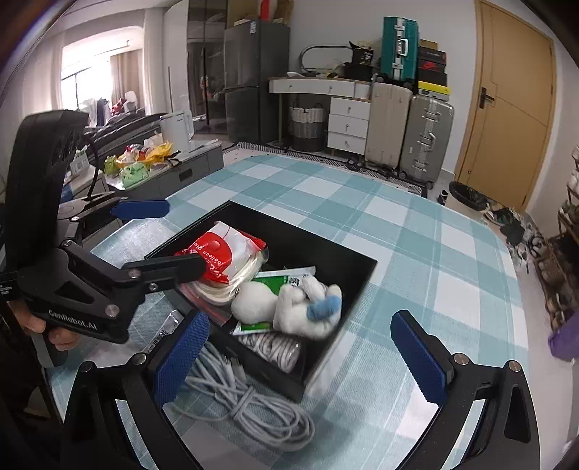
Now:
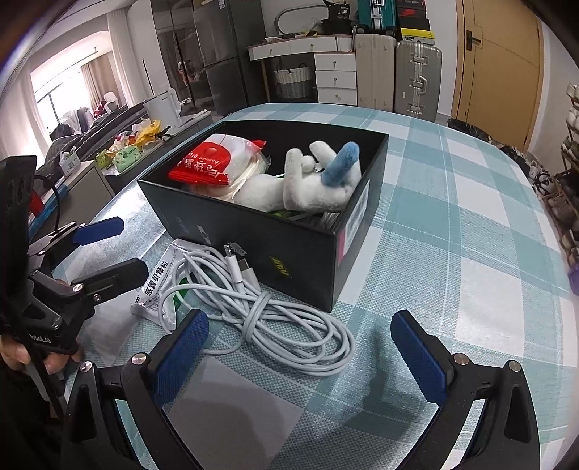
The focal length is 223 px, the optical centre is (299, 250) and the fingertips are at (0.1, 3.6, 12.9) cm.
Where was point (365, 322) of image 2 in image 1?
[325, 414]
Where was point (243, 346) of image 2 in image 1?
[229, 419]
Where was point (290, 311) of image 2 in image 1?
[268, 402]
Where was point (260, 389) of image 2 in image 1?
[239, 450]
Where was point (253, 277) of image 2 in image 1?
[243, 373]
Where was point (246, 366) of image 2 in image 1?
[231, 433]
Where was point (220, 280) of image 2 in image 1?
[217, 376]
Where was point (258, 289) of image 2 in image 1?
[246, 383]
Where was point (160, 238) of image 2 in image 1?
[161, 302]
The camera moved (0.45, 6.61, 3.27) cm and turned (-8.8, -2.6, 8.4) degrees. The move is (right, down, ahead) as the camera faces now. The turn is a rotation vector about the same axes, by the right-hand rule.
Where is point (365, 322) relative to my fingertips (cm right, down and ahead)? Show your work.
Same point in image 1: (325, 414)
Lens distortion: too large to triangulate
Depth by eye ~ 14.5 cm
Right of the camera ~ 4.6 cm
Down from the camera ~ 5.1 cm
From the fingertips = (right, down, depth) - fingertips = (4.6, 5.1, 14.5) - (0.1, 3.6, 12.9) = (4.5, 1.5, 1.6) cm
If I closed now, would that point be between the fingertips? maybe
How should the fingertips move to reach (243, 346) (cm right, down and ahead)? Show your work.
Same point in image 1: (229, 419)
Lens distortion: too large to triangulate
Depth by eye ~ 14.1 cm
Right of the camera ~ -3.9 cm
Down from the camera ~ 6.7 cm
From the fingertips = (right, down, depth) - fingertips = (-3.9, 6.7, 14.1) - (0.1, 3.6, 12.9) = (-4.0, 3.1, 1.2) cm
If I closed now, would that point be between the fingertips? no
